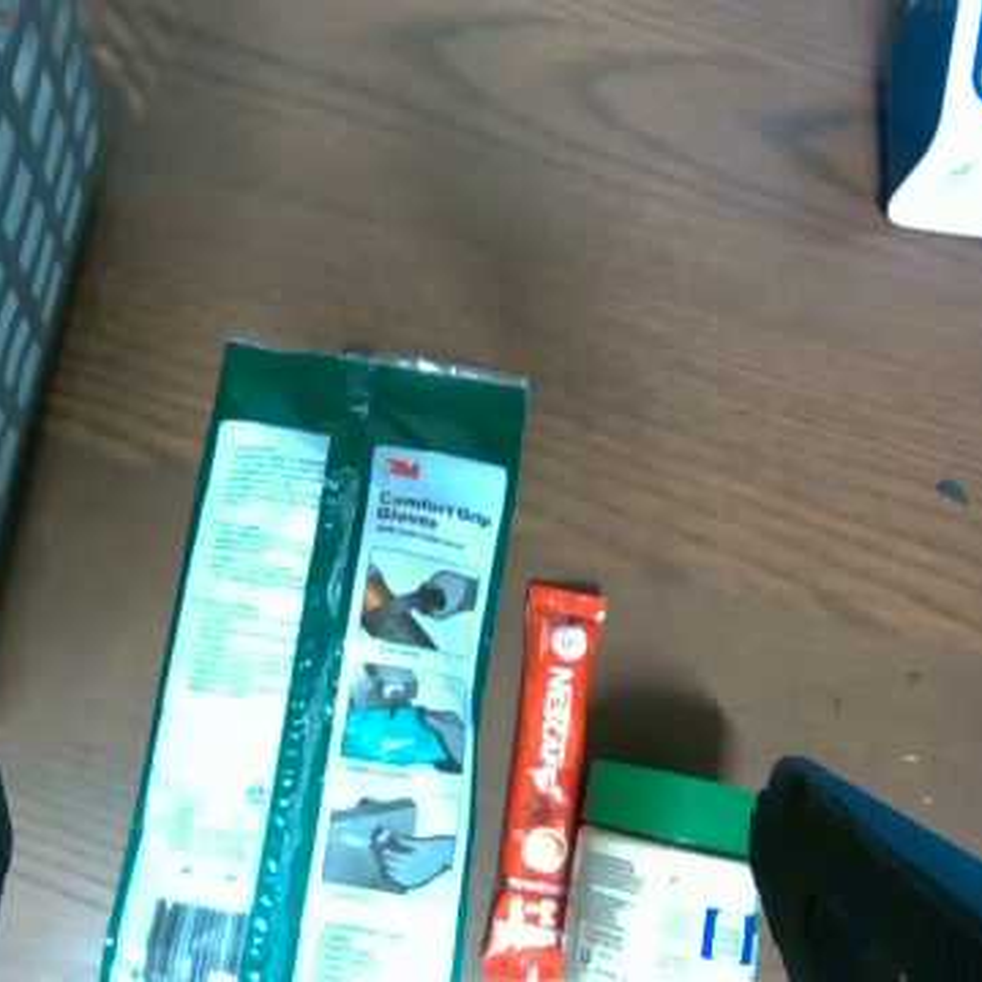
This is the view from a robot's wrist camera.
How far left or right of the fingertips is the long green glove package located at (x=298, y=849)? Report lengths in mm.
Answer:
For the long green glove package located at (x=298, y=849): 29 mm to the left.
Along the tool's pointing axis, how far past the tip is the red packet located at (x=566, y=612)? Report lengths in mm.
Answer:
Estimated 249 mm.
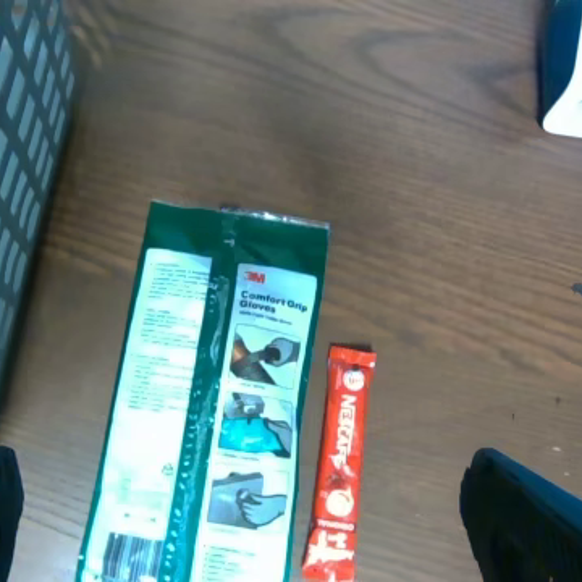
How far left or right of the fingertips is the small orange-edged packet located at (x=358, y=364)? Report lengths in mm.
Answer:
For the small orange-edged packet located at (x=358, y=364): 87 mm to the right.
Along the tool's pointing axis, how far past the tip is the long green glove package located at (x=193, y=506)? Report lengths in mm.
Answer:
Estimated 174 mm.
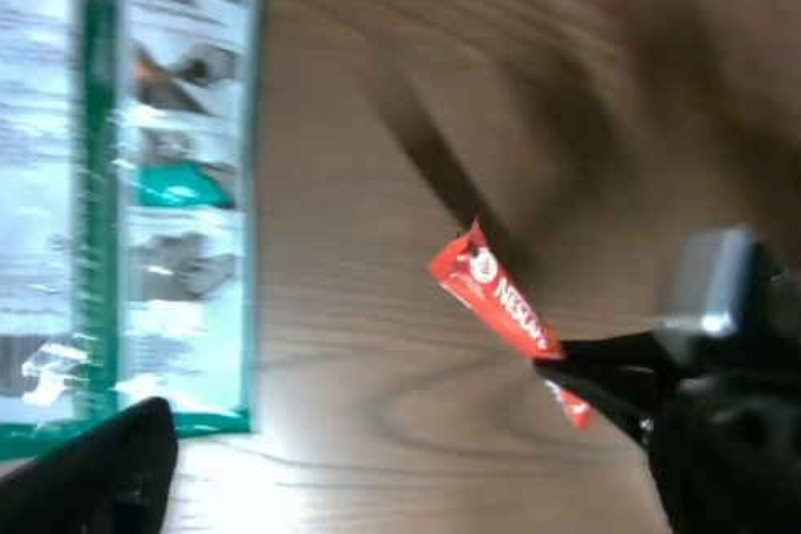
How far left or right of the fingertips is the small orange-edged packet located at (x=467, y=271)? Report lengths in mm.
Answer:
For the small orange-edged packet located at (x=467, y=271): 25 mm to the right.
Along the tool's pointing axis, how far past the tip is the small orange-edged packet located at (x=467, y=271)? Report lengths in mm.
Answer:
Estimated 124 mm.
